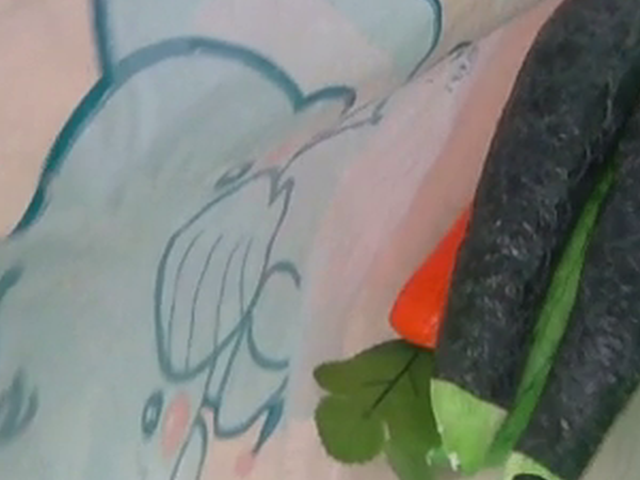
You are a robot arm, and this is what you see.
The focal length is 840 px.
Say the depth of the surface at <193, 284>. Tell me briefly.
38.9 cm or so.
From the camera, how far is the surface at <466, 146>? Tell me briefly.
32.9 cm, roughly.
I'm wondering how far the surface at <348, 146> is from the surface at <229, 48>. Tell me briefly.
7.7 cm or so.
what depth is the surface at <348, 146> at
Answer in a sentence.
It's roughly 35.4 cm from the lens.
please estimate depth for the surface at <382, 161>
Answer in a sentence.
That's 34.6 cm.
